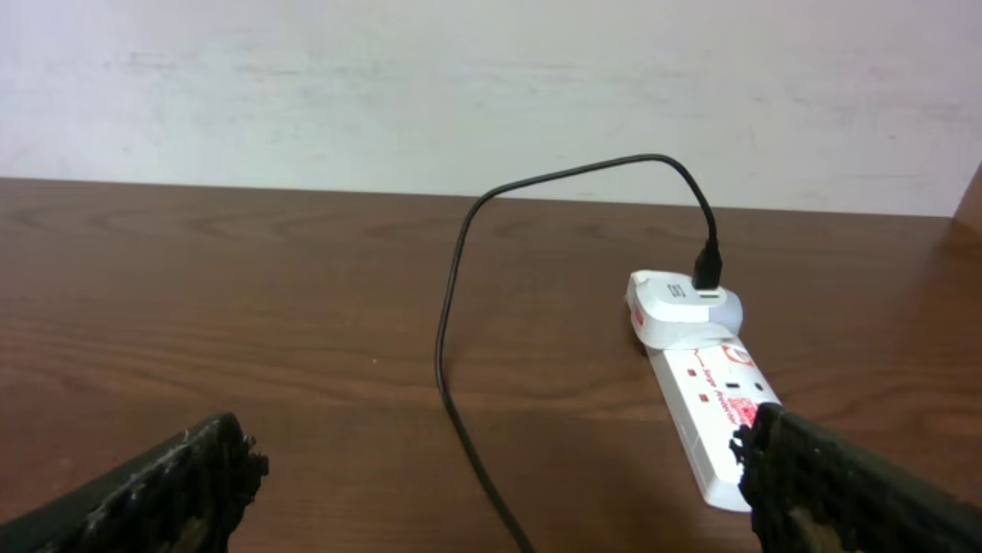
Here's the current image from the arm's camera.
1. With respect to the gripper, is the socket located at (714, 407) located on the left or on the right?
right
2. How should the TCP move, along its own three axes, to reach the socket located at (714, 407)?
right: 131 mm, down: 119 mm, forward: 159 mm
